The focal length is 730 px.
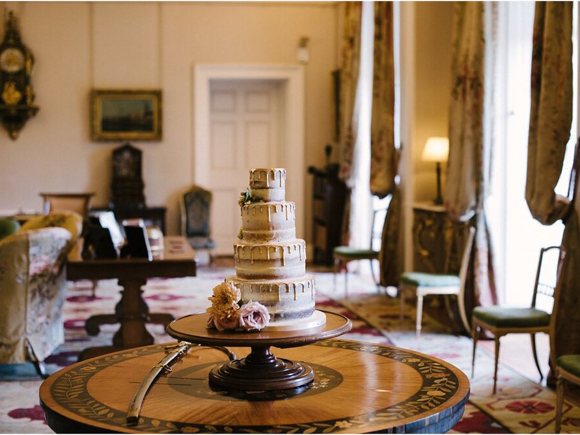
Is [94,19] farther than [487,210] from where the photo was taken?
Yes

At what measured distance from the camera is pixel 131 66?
10.0 m

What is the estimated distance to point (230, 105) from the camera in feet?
35.5

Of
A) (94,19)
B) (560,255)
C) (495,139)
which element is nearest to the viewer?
(560,255)

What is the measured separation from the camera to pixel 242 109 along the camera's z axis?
1086 centimetres

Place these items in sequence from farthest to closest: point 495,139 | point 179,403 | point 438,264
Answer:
point 438,264, point 495,139, point 179,403

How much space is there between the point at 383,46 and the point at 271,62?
10.0 feet

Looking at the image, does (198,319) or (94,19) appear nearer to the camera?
(198,319)

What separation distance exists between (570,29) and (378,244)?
4.90m

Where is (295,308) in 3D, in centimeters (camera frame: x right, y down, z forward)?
(1, 24, 195)

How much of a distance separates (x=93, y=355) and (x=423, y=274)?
8.26ft

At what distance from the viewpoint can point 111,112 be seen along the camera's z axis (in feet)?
32.8

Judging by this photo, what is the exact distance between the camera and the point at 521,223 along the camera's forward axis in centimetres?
562

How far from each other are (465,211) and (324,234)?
4238 millimetres

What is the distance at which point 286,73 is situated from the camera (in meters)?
10.3

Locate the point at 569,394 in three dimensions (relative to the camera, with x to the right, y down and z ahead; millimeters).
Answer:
(1556, 986, 4029)

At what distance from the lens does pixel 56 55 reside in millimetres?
9929

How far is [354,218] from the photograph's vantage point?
9.06m

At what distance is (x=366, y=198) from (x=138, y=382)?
7.36m

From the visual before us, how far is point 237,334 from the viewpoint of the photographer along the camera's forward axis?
1865 mm

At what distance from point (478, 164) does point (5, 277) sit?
11.2 ft

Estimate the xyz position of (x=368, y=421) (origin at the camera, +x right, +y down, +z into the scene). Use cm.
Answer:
(18, 47, 168)

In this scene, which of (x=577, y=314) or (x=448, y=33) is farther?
(x=448, y=33)
